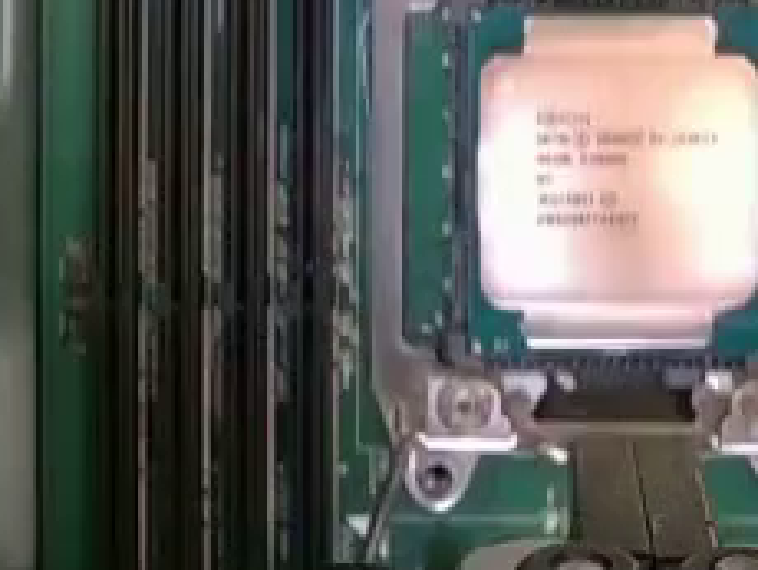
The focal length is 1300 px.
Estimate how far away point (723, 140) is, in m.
0.195
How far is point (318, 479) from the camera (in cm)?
20.3
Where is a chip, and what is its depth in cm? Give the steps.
Pixel: (617, 130)
Endpoints: (619, 14), (619, 347)
Size in the image = 347 - 14 = 333 px
Physical size ~ 5.0 cm
Distance = focal length * physical size / size in the image = 1300 * 5.0 / 333 = 19.5 cm
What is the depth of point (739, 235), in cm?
19.5
